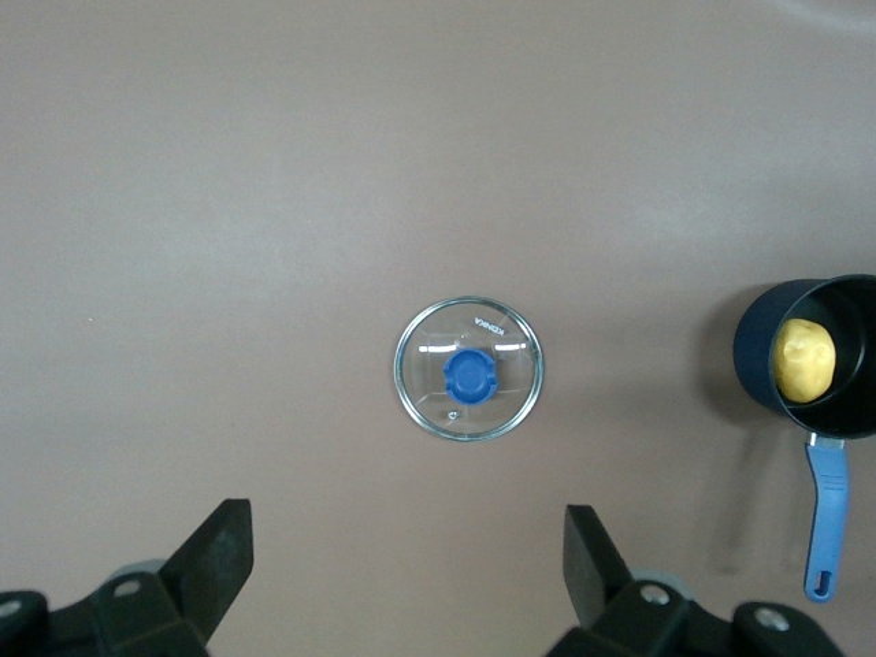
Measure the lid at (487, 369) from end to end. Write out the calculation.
True span: about 17.3 cm
Edges: (394, 369), (542, 369)
Span in pixels = 542 - 394 = 148 px
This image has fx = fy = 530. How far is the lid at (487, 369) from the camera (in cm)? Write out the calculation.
Depth = focal length * true span / span in pixels = 530 * 17.3 / 148 = 62.0 cm
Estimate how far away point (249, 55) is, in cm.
58.9
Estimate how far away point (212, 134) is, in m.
0.599
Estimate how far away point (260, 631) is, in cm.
66.5
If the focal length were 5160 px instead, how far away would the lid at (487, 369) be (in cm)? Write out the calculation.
Depth = focal length * true span / span in pixels = 5160 * 17.3 / 148 = 603.2 cm
